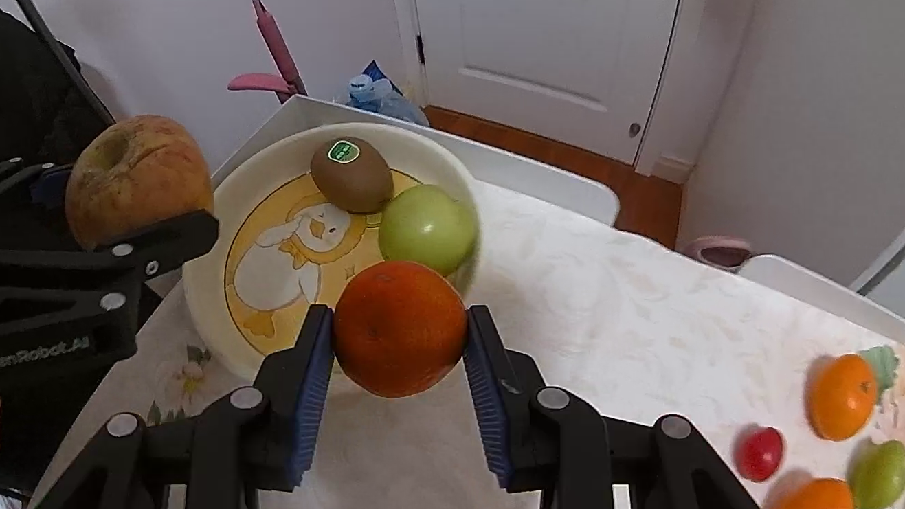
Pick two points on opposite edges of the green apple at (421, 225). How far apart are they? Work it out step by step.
Real span ~ 5.6 cm
Edges: (381, 214), (476, 241)
Span in pixels = sqrt((476 - 381)**2 + (241 - 214)**2) = 99 px
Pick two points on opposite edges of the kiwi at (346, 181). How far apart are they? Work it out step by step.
Real span ~ 4.8 cm
Edges: (326, 199), (379, 153)
Span in pixels = sqrt((379 - 326)**2 + (199 - 153)**2) = 70 px
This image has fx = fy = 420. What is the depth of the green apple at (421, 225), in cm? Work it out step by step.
Distance from the camera = focal length * real span / span in pixels = 420 * 5.6 / 99 = 23.8 cm
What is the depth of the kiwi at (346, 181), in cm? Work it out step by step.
Distance from the camera = focal length * real span / span in pixels = 420 * 4.8 / 70 = 28.8 cm
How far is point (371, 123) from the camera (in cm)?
31.3
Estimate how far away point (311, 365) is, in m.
0.09
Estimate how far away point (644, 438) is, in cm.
6.3
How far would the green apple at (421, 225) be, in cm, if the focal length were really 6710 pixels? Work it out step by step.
Distance from the camera = focal length * real span / span in pixels = 6710 * 5.6 / 99 = 379.6 cm
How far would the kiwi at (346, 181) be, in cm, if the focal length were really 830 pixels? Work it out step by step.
Distance from the camera = focal length * real span / span in pixels = 830 * 4.8 / 70 = 56.9 cm
